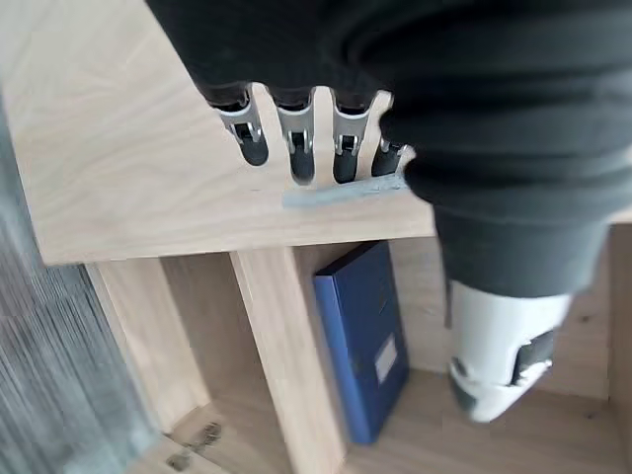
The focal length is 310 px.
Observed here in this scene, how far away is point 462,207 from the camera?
0.061 metres

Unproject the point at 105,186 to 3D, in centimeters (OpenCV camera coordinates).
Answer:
(-25.8, -8.0, 36.3)

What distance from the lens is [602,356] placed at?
44.9cm

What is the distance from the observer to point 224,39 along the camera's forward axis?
0.068 meters

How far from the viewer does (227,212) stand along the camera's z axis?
0.909 ft

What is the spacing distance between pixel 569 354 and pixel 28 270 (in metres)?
0.902

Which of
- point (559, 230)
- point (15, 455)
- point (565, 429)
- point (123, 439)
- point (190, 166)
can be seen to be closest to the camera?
point (559, 230)

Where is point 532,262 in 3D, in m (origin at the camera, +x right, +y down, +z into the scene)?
(0.041, 0.002, 0.060)

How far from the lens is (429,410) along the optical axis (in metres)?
0.471

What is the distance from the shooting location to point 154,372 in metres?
0.618

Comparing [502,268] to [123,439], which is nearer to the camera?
[502,268]

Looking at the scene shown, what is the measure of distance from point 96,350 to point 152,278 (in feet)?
0.559

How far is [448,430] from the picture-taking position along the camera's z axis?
438 mm

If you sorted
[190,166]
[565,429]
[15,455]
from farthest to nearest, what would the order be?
1. [15,455]
2. [565,429]
3. [190,166]

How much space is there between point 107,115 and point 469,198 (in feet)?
1.200

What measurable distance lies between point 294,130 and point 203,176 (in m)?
0.164

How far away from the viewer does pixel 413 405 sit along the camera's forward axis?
0.484 m

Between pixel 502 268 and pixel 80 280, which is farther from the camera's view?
pixel 80 280

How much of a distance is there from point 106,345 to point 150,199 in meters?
0.444

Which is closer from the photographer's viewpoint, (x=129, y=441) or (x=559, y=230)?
(x=559, y=230)

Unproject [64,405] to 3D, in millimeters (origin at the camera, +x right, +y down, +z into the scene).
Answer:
(-476, 278, 561)

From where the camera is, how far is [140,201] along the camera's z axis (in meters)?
0.336

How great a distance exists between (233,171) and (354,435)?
39.6cm
